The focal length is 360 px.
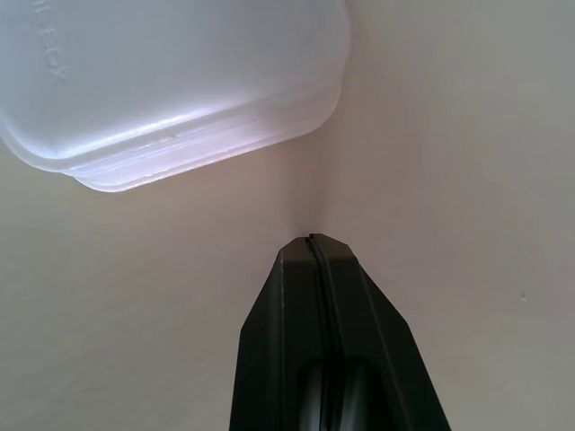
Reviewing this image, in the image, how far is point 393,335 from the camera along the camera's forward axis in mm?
62

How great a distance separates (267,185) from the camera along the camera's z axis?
101 millimetres

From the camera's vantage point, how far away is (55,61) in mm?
79

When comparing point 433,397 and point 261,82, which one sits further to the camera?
point 261,82

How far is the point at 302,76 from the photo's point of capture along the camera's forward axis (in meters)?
0.081

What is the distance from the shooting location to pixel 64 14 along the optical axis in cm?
7.9

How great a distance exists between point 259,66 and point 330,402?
69mm

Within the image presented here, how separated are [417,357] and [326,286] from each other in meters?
0.019

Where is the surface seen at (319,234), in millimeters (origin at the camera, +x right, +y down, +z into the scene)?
(8, 4, 81)

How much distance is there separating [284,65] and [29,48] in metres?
0.058

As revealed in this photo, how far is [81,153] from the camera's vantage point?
0.082 metres

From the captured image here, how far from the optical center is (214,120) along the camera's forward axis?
8.3 cm

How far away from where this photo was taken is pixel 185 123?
81mm

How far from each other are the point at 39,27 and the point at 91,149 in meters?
0.029

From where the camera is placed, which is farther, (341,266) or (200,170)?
(200,170)

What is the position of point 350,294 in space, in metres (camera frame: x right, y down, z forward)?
(0.012, 0.014, 0.064)

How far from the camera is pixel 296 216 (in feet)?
0.332

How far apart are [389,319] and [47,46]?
0.308 ft

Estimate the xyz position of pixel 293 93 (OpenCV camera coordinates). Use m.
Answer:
(0.002, -0.029, 0.083)

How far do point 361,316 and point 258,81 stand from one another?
0.179ft
